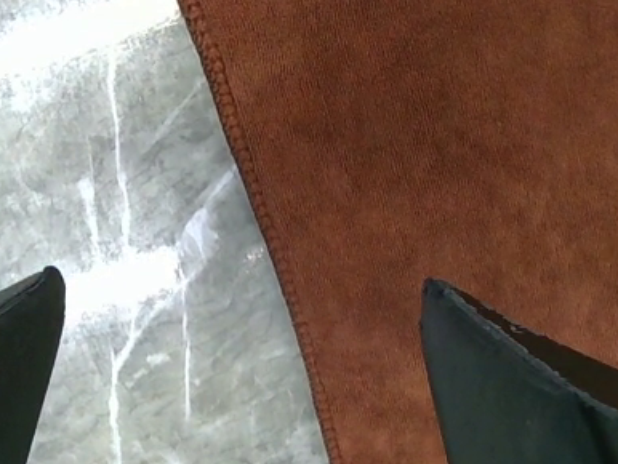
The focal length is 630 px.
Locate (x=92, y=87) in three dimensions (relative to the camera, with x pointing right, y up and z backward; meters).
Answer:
(-0.077, 0.051, -0.215)

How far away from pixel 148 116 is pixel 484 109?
120mm

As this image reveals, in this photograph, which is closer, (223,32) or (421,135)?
(223,32)

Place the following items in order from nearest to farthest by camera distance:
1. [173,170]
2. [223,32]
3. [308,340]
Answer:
1. [223,32]
2. [173,170]
3. [308,340]

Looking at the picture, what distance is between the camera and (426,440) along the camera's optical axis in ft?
0.885

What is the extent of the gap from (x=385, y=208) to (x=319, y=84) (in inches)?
2.05

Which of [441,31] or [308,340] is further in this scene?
[308,340]

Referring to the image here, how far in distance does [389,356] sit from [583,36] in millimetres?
138

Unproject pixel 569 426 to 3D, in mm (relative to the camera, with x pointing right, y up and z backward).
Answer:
(32, -24, -79)

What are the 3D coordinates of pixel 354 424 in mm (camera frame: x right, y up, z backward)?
(19, -80, -264)

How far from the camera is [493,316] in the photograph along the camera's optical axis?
120 mm

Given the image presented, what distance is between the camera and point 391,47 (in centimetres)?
21.8

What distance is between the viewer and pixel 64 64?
0.694 ft

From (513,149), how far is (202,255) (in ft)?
0.399

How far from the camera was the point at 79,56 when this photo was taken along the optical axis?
21.2 centimetres

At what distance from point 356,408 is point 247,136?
0.397 feet

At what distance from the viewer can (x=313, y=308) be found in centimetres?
24.5

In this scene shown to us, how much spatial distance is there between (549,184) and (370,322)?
85 mm

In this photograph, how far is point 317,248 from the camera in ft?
0.779

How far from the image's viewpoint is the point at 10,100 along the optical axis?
213 mm

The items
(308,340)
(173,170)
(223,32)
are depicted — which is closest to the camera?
(223,32)

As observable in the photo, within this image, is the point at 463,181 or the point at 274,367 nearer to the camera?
the point at 463,181

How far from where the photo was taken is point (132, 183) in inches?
8.93
